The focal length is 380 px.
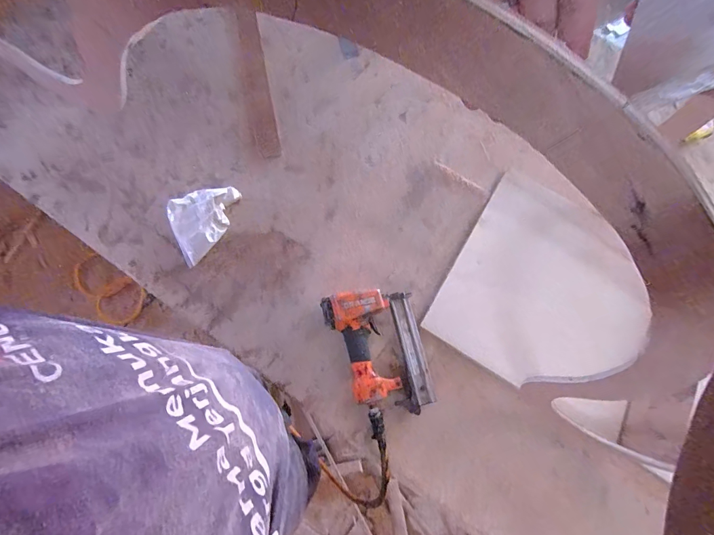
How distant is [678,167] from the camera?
0.654 ft

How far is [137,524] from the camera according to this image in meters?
0.167

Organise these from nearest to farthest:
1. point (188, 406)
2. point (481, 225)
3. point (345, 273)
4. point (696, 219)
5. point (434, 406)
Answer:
point (696, 219) → point (188, 406) → point (434, 406) → point (345, 273) → point (481, 225)

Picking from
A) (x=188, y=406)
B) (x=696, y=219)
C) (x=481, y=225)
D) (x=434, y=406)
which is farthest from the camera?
(x=481, y=225)

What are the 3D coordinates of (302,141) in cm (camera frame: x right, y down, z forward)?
(-12.1, -27.4, 81.9)

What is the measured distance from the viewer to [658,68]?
0.569ft

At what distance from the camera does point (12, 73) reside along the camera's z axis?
0.759 meters

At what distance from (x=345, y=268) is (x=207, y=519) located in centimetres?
56.1

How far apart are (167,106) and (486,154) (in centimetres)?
69.4

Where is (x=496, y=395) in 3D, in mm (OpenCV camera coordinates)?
(244, 227, 682)

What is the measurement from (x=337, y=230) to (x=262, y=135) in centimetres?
27.0

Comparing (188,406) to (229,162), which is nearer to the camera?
(188,406)

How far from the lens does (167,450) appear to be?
0.223 metres

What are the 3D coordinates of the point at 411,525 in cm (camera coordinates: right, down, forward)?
(18.1, 87.4, 128.3)

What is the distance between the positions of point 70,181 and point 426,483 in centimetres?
88.7

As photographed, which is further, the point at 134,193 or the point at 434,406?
the point at 134,193

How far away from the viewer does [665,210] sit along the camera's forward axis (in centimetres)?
21.6

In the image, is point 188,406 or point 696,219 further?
point 188,406

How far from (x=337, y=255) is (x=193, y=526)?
58.3 centimetres

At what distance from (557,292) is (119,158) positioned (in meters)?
0.903

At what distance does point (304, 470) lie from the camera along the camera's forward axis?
1.994 feet

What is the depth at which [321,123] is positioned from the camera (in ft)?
2.720

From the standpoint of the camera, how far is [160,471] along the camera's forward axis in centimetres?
20.6
